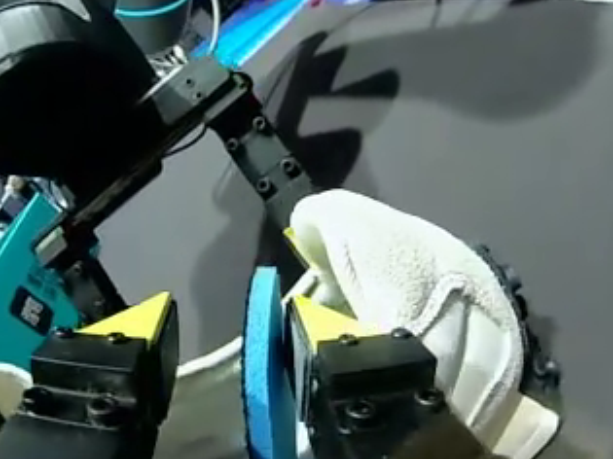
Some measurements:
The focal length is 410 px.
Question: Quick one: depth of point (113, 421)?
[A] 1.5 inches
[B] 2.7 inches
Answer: B

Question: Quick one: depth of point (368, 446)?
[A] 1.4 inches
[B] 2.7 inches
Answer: B

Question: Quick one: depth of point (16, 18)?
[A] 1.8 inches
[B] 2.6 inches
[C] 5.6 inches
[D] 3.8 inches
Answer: D

